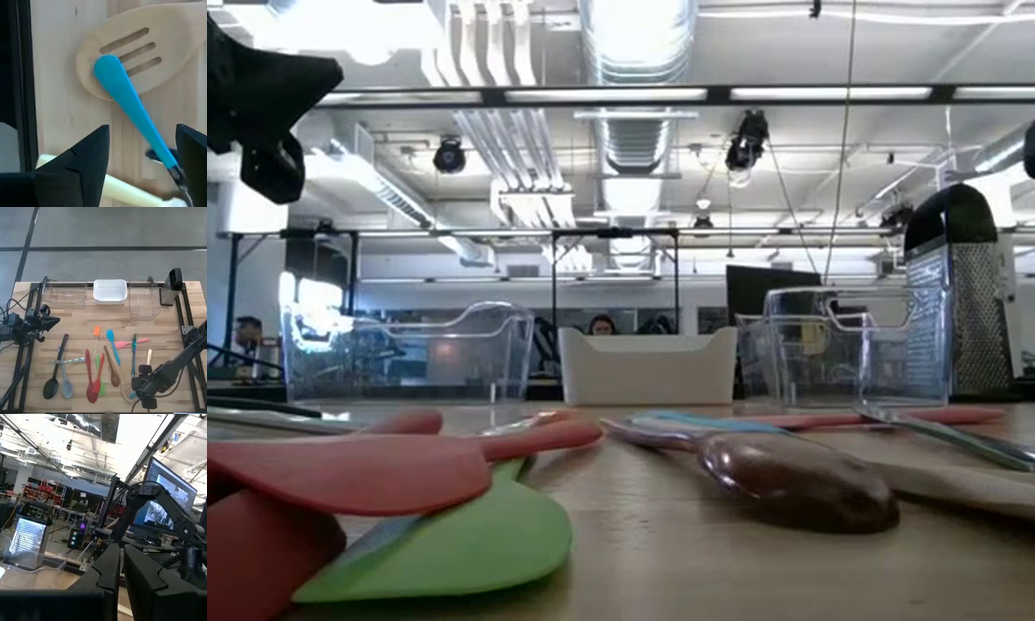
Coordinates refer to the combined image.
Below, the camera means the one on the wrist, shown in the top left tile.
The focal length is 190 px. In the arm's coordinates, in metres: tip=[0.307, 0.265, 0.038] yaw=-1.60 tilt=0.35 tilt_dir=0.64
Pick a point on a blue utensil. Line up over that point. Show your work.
Blue utensil: pixel (133, 118)
Spot straight below the gripper: (153, 122)
Offset right in the picture ≈ -0.015 m
Offset up in the picture ≈ 0.003 m
Picture right, in the arm's axes = (cos(yaw), sin(yaw)) = (cos(-1.60), sin(-1.60)) = (-0.029, -1.000)
Picture up, in the arm's axes = (-sin(yaw), cos(yaw)) = (1.000, -0.029)
Move = offset right × picture right + offset up × picture up = -0.015 × (-0.029, -1.000) + 0.003 × (1.000, -0.029) = (0.003, 0.015) m
Goal = tip + move = (0.307, 0.265) + (0.003, 0.015) = (0.310, 0.280) m
Distance to move = √(0.003² + 0.015²) = 0.015 m
Lined up to begin with (within 0.02 m)? 0.015 < 0.02, so yes
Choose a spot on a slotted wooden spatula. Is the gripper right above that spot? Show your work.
Slotted wooden spatula: pixel (136, 49)
Spot straight below the gripper: (153, 122)
Offset right in the picture ≈ -0.014 m
Offset up in the picture ≈ 0.056 m
Picture right, in the arm's axes = (cos(yaw), sin(yaw)) = (cos(-1.60), sin(-1.60)) = (-0.029, -1.000)
Picture up, in the arm's axes = (-sin(yaw), cos(yaw)) = (1.000, -0.029)
Move = offset right × picture right + offset up × picture up = -0.014 × (-0.029, -1.000) + 0.056 × (1.000, -0.029) = (0.056, 0.012) m
Goal = tip + move = (0.307, 0.265) + (0.056, 0.012) = (0.363, 0.277) m
Distance to move = √(0.056² + 0.012²) = 0.057 m
Lined up (within 0.02 m)? 0.057 ≥ 0.02, so no
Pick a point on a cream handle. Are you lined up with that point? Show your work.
Cream handle: pixel (118, 187)
Spot straight below the gripper: (153, 122)
Offset right in the picture ≈ -0.027 m
Offset up in the picture ≈ -0.056 m
Picture right, in the arm's axes = (cos(yaw), sin(yaw)) = (cos(-1.60), sin(-1.60)) = (-0.029, -1.000)
Picture up, in the arm's axes = (-sin(yaw), cos(yaw)) = (1.000, -0.029)
Move = offset right × picture right + offset up × picture up = -0.027 × (-0.029, -1.000) + (-0.056) × (1.000, -0.029) = (-0.055, 0.029) m
Goal = tip + move = (0.307, 0.265) + (-0.055, 0.029) = (0.252, 0.294) m
Distance to move = √((-0.055)² + 0.029²) = 0.062 m
Lined up (within 0.02 m)? 0.062 ≥ 0.02, so no
